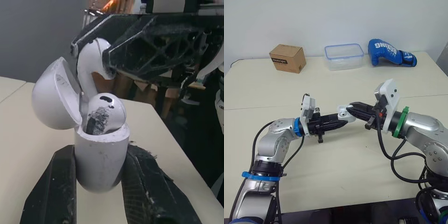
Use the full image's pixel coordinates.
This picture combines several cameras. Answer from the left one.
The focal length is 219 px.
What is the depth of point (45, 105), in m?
0.078
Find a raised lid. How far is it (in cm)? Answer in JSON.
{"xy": [53, 97], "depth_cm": 7.5}
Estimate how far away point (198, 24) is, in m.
0.106
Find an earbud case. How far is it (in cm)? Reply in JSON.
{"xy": [102, 166], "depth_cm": 7.7}
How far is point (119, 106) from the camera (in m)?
0.076
